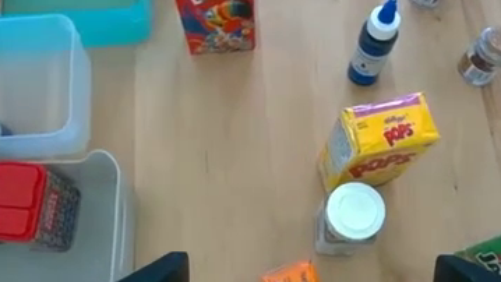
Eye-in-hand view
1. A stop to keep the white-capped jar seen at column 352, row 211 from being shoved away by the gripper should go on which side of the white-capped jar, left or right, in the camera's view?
right
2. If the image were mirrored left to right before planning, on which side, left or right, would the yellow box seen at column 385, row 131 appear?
left
